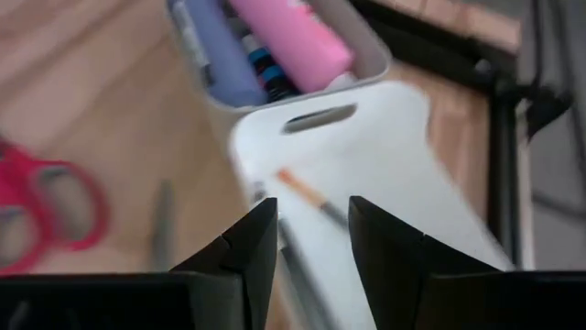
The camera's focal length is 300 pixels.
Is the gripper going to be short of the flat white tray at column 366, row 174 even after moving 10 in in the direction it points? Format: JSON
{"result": false}
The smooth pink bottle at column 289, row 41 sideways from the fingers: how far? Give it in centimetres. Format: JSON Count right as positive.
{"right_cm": -1.2}
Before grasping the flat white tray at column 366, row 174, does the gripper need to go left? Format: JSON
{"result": false}
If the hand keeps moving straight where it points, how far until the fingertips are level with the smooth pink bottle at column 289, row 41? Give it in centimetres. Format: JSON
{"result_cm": 16.5}
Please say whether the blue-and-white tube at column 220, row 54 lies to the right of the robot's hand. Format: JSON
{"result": false}
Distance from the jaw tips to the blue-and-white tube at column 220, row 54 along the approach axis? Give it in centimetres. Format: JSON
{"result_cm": 15.7}
